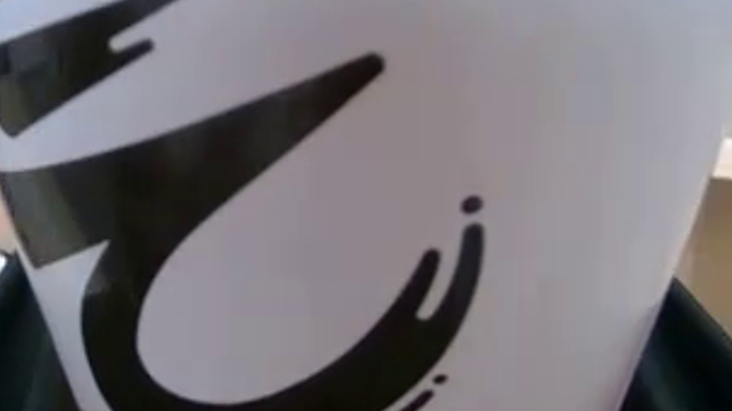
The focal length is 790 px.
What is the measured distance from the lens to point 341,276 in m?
0.061

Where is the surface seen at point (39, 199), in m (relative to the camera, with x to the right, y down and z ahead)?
(-0.027, -0.001, 0.063)

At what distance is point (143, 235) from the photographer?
0.200ft

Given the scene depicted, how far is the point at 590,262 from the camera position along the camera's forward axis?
6.6 cm

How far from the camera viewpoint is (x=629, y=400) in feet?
0.296

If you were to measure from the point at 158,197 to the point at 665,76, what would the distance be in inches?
1.50

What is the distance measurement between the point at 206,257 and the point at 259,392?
14 millimetres

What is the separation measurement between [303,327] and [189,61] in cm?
2.3

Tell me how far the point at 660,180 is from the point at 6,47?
0.052 meters

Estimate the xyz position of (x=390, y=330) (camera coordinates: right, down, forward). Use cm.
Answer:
(0.2, 1.0, 6.4)

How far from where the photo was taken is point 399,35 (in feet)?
0.173

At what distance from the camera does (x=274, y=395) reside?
2.64 inches

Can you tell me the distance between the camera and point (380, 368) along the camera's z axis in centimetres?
6.6

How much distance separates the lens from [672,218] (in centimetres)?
7.0

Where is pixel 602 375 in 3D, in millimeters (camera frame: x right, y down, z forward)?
(21, 16, 76)

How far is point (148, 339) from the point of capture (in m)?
0.066

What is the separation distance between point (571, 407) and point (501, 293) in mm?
18
